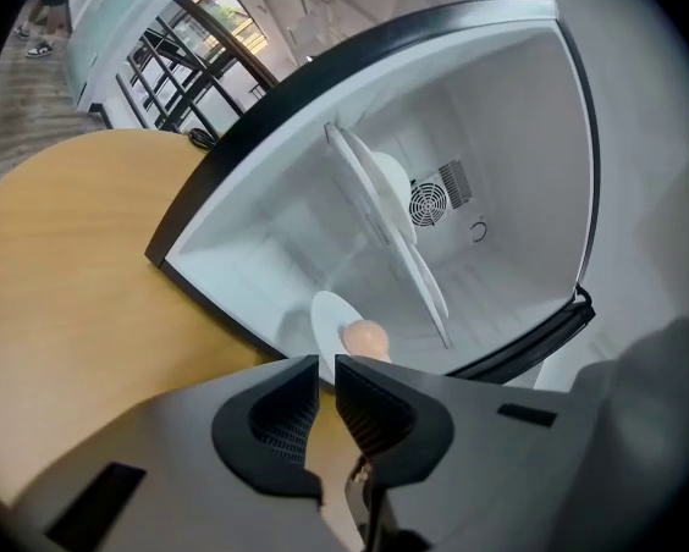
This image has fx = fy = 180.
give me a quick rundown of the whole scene A gripper with dark fingertips is pointed at an open mini fridge on a light wood-coloured table. Inside are a shelf, white dishes and a round, pale orange-pink object, with a vent on the back wall. A floor, some dark-framed glazing and someone's feet show in the background at the top left.
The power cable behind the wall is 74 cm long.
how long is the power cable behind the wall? 74 cm
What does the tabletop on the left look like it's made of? It looks like wood or a wood-effect laminate.
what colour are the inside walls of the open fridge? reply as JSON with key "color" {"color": "white"}
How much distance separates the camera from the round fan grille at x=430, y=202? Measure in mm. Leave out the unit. 302
